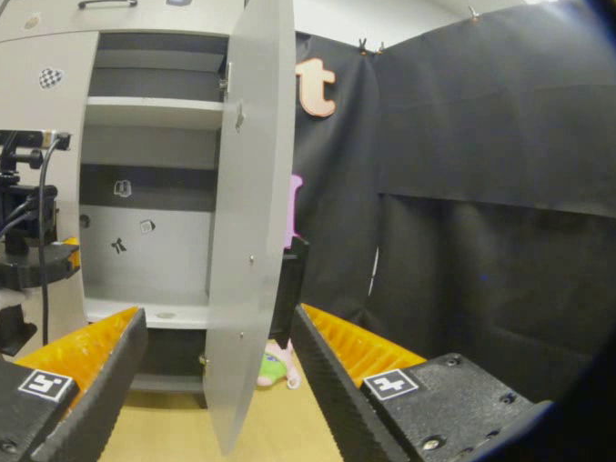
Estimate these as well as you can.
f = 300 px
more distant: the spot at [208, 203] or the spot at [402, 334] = The spot at [402, 334]
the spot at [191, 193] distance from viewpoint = 0.66 meters
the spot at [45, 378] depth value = 0.05 meters
